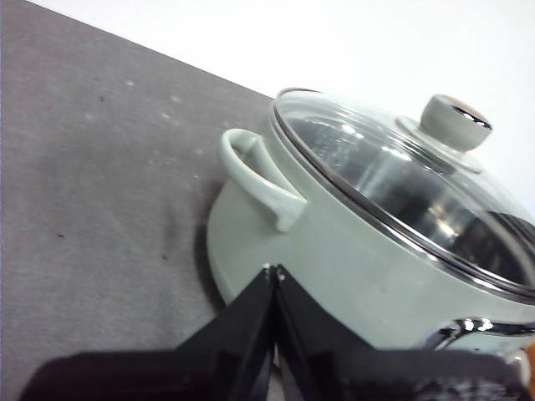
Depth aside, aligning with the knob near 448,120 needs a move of 115 millimetres right and 33 millimetres up.
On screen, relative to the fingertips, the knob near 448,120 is higher.
